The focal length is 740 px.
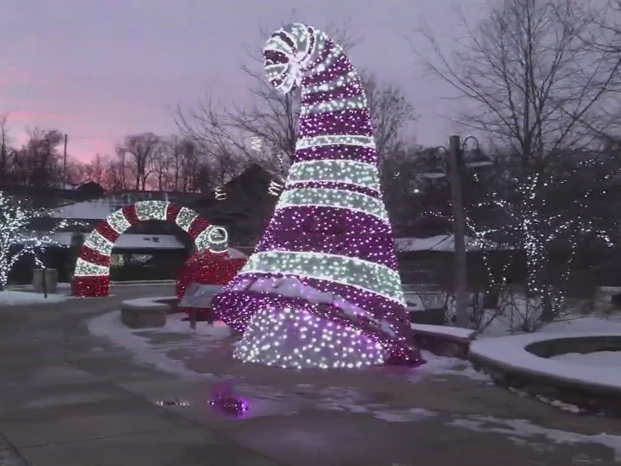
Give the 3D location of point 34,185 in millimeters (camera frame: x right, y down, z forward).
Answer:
(-28783, -4933, 76477)

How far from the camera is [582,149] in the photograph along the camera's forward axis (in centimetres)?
1141

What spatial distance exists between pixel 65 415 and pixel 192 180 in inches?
2374

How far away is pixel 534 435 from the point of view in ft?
22.9

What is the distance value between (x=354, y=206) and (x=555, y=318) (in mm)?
8692

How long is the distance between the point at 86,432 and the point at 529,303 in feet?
41.3

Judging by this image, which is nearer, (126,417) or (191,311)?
(126,417)

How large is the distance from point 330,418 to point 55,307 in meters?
19.6

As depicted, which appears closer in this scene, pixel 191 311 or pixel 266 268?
pixel 266 268

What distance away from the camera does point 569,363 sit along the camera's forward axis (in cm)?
951

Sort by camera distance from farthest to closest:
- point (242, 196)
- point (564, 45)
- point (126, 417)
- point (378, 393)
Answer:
point (242, 196) > point (564, 45) > point (378, 393) > point (126, 417)

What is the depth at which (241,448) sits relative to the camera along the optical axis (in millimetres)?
6355

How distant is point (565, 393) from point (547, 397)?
279 millimetres

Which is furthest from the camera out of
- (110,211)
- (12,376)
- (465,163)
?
(110,211)

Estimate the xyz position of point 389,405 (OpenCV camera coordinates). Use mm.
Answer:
(880, 1920, 8337)

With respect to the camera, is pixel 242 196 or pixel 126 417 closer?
pixel 126 417

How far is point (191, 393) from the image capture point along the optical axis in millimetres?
8983

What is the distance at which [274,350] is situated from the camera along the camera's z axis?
11002mm

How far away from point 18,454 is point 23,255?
40.7 meters

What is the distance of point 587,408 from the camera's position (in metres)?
7.96

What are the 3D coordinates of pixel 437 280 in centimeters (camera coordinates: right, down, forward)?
(321, 120, 1891)

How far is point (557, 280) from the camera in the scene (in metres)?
16.7

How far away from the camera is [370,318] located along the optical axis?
10.7 metres
